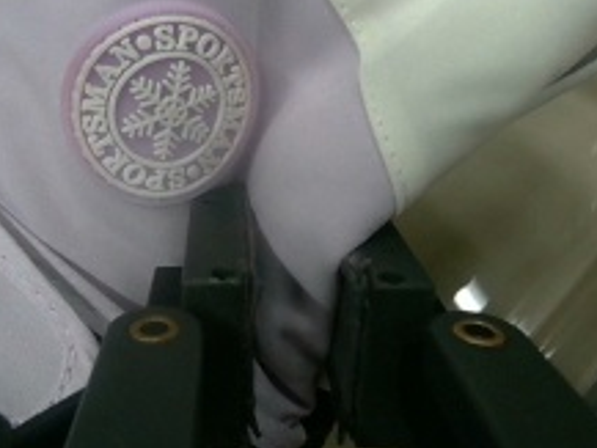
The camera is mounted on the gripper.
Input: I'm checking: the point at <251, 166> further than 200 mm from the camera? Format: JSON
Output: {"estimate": false}
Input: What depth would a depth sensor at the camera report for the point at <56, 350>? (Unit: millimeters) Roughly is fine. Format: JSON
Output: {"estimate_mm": 75}
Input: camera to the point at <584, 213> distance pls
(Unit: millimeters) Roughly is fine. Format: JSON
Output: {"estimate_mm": 191}
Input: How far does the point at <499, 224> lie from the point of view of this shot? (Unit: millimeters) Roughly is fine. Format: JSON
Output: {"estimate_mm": 191}
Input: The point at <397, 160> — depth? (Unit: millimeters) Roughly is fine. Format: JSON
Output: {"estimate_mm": 85}
